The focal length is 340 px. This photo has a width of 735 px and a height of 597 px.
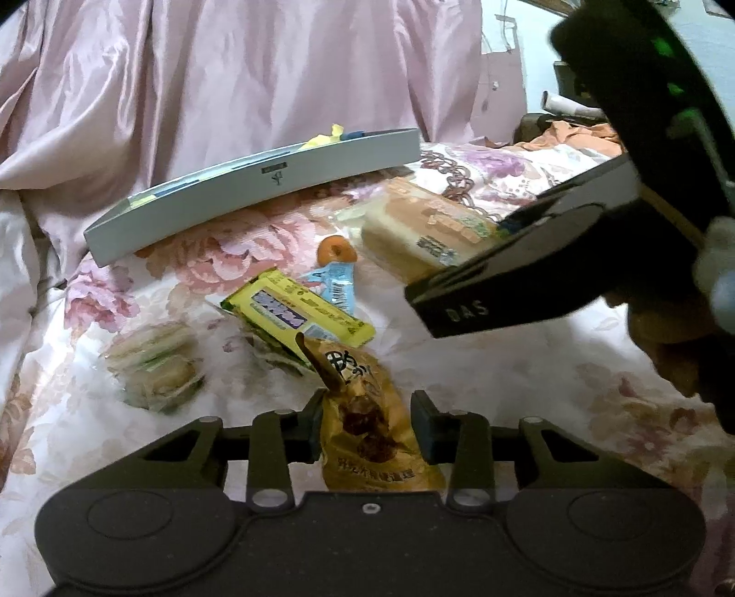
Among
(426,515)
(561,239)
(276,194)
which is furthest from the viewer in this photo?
(276,194)

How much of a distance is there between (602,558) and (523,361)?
0.16m

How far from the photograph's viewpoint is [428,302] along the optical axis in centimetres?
13.0

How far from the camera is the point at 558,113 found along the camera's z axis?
2.448 ft

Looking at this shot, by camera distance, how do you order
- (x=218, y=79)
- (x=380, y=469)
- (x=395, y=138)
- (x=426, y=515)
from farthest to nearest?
(x=218, y=79), (x=395, y=138), (x=380, y=469), (x=426, y=515)

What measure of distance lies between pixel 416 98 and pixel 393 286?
24.67 inches

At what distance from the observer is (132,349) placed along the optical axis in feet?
0.62

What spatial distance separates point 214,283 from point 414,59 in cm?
68.5

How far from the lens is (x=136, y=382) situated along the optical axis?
0.17 metres

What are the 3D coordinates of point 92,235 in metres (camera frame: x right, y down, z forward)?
(-0.231, -0.067, 0.209)

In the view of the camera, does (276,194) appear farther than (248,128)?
No

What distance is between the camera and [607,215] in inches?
2.95

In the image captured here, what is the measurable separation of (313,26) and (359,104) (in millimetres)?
201

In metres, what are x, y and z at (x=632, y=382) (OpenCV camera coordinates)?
(0.154, 0.039, 0.156)

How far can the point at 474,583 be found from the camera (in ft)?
0.12

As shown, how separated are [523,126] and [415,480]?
1042 millimetres

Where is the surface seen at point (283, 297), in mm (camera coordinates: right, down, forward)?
(-64, -14, 245)

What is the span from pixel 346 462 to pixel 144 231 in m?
0.25

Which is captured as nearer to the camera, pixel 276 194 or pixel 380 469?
pixel 380 469

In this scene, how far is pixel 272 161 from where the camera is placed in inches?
10.46

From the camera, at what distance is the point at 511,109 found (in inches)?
32.41

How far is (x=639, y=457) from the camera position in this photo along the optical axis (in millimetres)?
120

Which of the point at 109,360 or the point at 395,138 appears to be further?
the point at 395,138
